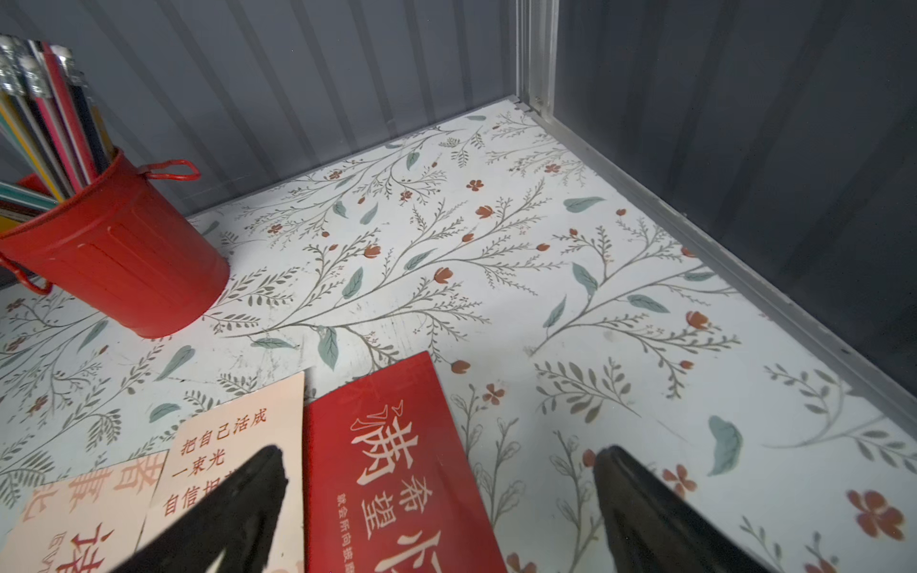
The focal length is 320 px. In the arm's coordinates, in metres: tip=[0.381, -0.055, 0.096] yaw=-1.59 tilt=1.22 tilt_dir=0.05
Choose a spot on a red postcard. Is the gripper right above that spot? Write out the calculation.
Red postcard: pixel (396, 508)
Going straight down, the gripper lands at: (475, 516)
Offset right in the picture ≈ -0.040 m
Offset up in the picture ≈ 0.003 m
Picture right, in the arm's axes = (cos(yaw), sin(yaw)) = (cos(-1.59), sin(-1.59)) = (-0.019, -1.000)
Picture up, in the arm's axes = (-sin(yaw), cos(yaw)) = (1.000, -0.019)
Move = offset right · picture right + offset up · picture up = -0.040 · (-0.019, -1.000) + 0.003 · (1.000, -0.019) = (0.004, 0.040) m
Goal = tip + move = (0.381, -0.055) + (0.004, 0.040) = (0.385, -0.015) m
Length of the move = √(0.004² + 0.040²) = 0.040 m
Lined up (within 0.02 m)? 0.040 ≥ 0.02, so no
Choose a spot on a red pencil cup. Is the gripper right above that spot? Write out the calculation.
Red pencil cup: pixel (112, 245)
Going straight down, the gripper lands at: (475, 516)
Offset right in the picture ≈ -0.234 m
Offset up in the picture ≈ 0.136 m
Picture right, in the arm's axes = (cos(yaw), sin(yaw)) = (cos(-1.59), sin(-1.59)) = (-0.019, -1.000)
Picture up, in the arm's axes = (-sin(yaw), cos(yaw)) = (1.000, -0.019)
Move = offset right · picture right + offset up · picture up = -0.234 · (-0.019, -1.000) + 0.136 · (1.000, -0.019) = (0.140, 0.231) m
Goal = tip + move = (0.381, -0.055) + (0.140, 0.231) = (0.521, 0.176) m
Length of the move = √(0.140² + 0.231²) = 0.270 m
Lined up (within 0.02 m)? 0.270 ≥ 0.02, so no
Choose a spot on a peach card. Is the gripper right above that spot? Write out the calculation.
Peach card: pixel (78, 528)
Going straight down, the gripper lands at: (475, 516)
Offset right in the picture ≈ -0.233 m
Offset up in the picture ≈ -0.002 m
Picture right, in the arm's axes = (cos(yaw), sin(yaw)) = (cos(-1.59), sin(-1.59)) = (-0.019, -1.000)
Picture up, in the arm's axes = (-sin(yaw), cos(yaw)) = (1.000, -0.019)
Move = offset right · picture right + offset up · picture up = -0.233 · (-0.019, -1.000) + (-0.002) · (1.000, -0.019) = (0.002, 0.233) m
Goal = tip + move = (0.381, -0.055) + (0.002, 0.233) = (0.383, 0.178) m
Length of the move = √(0.002² + 0.233²) = 0.233 m
Lined up (within 0.02 m)? 0.233 ≥ 0.02, so no
